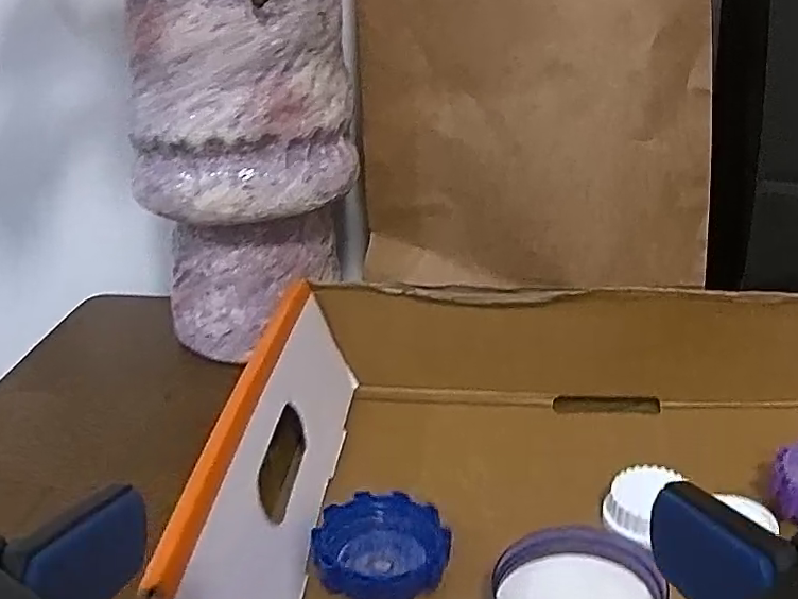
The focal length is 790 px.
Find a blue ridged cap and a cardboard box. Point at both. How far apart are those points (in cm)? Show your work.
Blue ridged cap: at (378, 550), depth ≈ 29.5 cm
Cardboard box: at (501, 407), depth ≈ 42.0 cm
Difference in the image plane ≈ 7.3 cm
Depth difference = 42.0 - 29.5 = 12.5 cm
Total distance = √(difference in the image plane² + depth difference²) = √(7.3² + 12.5²) = 14.5 cm
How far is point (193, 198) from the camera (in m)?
0.408
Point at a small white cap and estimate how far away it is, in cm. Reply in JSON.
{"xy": [630, 493], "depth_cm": 32.6}
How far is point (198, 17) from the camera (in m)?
0.371
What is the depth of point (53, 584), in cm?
10.2
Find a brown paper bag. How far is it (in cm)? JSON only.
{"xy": [531, 43], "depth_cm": 41.7}
